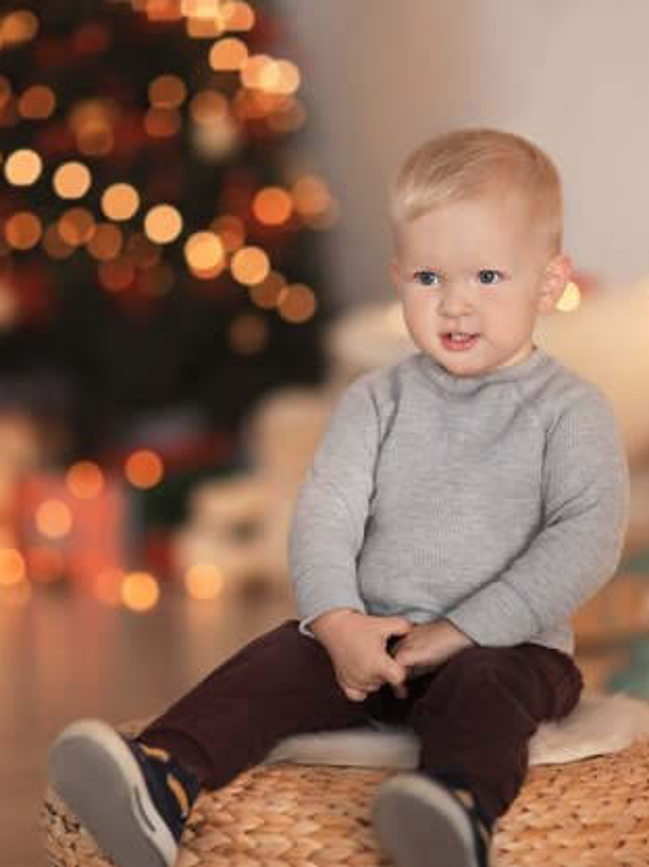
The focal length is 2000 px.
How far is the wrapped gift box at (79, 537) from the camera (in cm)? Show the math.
Endpoints: (69, 475), (69, 584)
Actual size: about 27.3 cm
Apparent size = 584 - 475 = 109 px
Distance from the camera = focal length * actual size / apparent size = 2000 * 27.3 / 109 = 500.9 cm
